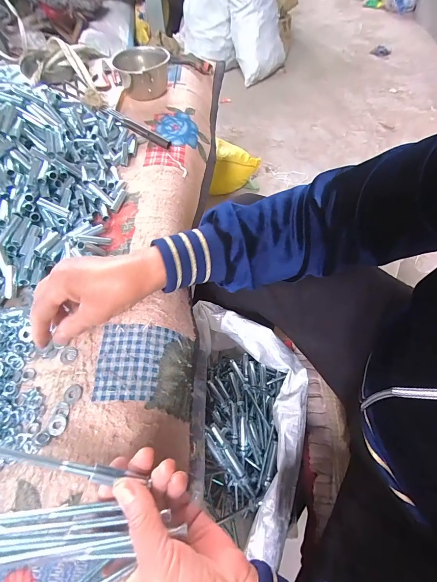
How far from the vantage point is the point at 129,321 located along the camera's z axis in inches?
13.42

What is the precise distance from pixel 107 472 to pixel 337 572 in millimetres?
263

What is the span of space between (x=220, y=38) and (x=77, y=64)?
1446mm

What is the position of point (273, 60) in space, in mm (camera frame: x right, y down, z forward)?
(340, -1421, 1812)

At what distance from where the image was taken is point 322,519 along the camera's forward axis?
39.4cm

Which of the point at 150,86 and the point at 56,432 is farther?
the point at 150,86

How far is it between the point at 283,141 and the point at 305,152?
12.5 cm

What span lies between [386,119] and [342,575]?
1.981 m

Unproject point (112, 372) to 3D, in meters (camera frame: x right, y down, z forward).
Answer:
(-0.112, 0.086, 0.311)

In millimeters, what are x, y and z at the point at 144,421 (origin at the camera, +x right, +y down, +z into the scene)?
(-72, 128, 287)

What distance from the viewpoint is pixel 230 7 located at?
1.778m

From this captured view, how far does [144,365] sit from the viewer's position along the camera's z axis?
1.035 ft

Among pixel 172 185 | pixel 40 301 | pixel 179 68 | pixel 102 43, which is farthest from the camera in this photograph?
pixel 102 43

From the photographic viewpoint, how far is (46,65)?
2.207ft

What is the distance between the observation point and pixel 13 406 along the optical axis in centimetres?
29.9

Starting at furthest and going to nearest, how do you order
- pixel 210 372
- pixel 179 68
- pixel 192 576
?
1. pixel 179 68
2. pixel 210 372
3. pixel 192 576

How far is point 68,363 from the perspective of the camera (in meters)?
0.321

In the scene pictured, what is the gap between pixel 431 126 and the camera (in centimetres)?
163.3

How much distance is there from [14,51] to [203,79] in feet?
7.243

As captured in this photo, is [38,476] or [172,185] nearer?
[38,476]

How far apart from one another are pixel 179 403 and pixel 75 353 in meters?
0.129

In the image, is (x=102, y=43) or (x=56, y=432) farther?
(x=102, y=43)

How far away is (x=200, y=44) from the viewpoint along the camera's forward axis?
1711 mm
